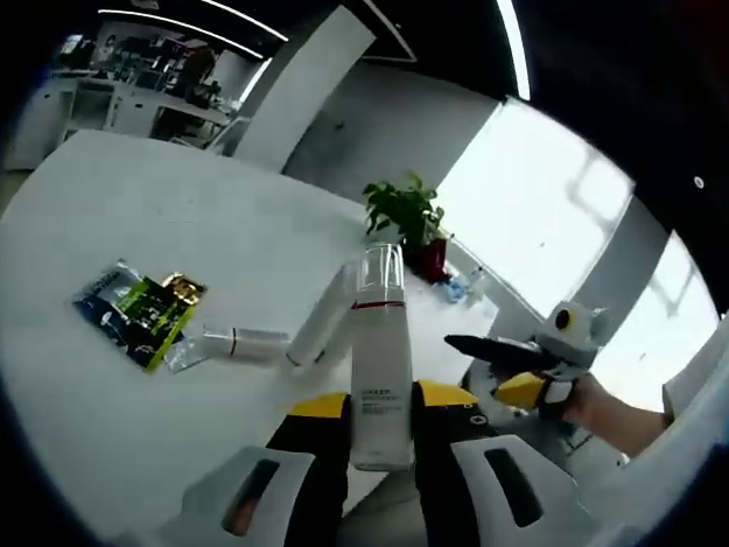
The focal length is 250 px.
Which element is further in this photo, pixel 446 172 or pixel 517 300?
pixel 446 172

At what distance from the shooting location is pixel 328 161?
10.283 feet

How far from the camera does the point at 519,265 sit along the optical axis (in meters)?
2.039

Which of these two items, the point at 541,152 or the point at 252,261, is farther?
the point at 541,152

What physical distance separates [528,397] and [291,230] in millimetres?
678

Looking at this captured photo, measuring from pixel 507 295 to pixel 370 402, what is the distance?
2.366 m

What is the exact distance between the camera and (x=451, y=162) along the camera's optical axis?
7.657 ft

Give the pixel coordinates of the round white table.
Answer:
(133, 225)

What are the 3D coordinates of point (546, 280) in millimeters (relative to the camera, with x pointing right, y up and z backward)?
(1722, -70, -1881)

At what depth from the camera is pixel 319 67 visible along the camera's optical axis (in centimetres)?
205.6

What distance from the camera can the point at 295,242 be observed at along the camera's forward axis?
641 mm

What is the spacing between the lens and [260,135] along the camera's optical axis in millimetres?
2314

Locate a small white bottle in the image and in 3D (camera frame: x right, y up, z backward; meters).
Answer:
(243, 339), at (-0.149, -0.081, -0.269)

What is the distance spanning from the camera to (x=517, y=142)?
194.2 cm

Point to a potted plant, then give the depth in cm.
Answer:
(406,216), 96.6 cm

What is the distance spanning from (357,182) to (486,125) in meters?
1.707

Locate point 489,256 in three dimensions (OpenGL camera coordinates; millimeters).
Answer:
(1226, 171, -2209)

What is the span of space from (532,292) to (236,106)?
537.3 centimetres

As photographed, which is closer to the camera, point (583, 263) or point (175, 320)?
point (175, 320)

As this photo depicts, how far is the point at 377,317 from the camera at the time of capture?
11.6 cm

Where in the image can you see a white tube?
(324,318)
